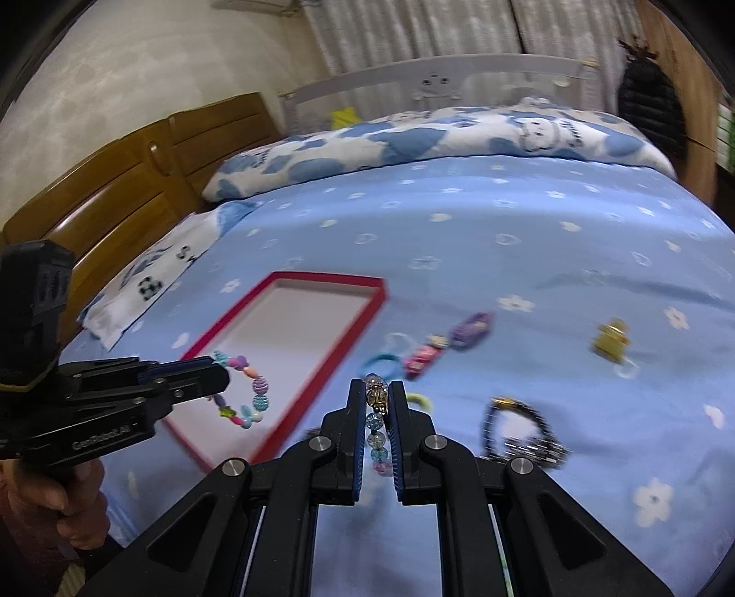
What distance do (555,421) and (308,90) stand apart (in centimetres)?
189.8

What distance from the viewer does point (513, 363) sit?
9.59 inches

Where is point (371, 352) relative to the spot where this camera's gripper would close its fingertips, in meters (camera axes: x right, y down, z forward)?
(-0.003, 0.004, 0.169)

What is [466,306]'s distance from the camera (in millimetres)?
315

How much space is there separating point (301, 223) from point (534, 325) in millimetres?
557

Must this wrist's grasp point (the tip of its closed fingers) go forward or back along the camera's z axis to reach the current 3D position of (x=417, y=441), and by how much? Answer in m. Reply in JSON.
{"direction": "back", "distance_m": 0.053}

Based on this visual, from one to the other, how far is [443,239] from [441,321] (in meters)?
0.188

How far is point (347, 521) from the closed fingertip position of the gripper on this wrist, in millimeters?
123

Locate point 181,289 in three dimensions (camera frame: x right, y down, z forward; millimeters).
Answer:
(-464, -62, 573)

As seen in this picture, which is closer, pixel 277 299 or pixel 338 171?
pixel 277 299

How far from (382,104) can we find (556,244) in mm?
1422

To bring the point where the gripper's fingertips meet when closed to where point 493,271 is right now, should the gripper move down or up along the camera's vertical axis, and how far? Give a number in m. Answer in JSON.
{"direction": "up", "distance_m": 0.094}

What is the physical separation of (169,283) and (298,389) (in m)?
0.609

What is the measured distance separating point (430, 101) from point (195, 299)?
146.7 cm

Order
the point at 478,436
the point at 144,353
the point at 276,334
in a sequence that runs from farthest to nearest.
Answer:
1. the point at 144,353
2. the point at 276,334
3. the point at 478,436

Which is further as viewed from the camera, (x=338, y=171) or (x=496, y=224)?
(x=338, y=171)

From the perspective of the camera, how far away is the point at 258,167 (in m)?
1.030

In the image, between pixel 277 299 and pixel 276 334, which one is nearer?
pixel 276 334

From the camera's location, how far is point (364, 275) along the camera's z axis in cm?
41.3

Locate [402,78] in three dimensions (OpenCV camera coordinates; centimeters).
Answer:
(15.7, -127.0, 112.1)

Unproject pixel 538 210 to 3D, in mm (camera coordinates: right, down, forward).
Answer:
(315, -199, 446)

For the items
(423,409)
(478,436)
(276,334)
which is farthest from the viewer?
(276,334)

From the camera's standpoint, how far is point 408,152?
0.830 metres

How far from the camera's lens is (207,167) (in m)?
1.056

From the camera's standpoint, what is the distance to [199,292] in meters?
0.526

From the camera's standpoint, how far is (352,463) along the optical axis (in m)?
0.069

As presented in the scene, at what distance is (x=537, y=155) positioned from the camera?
2.365 feet
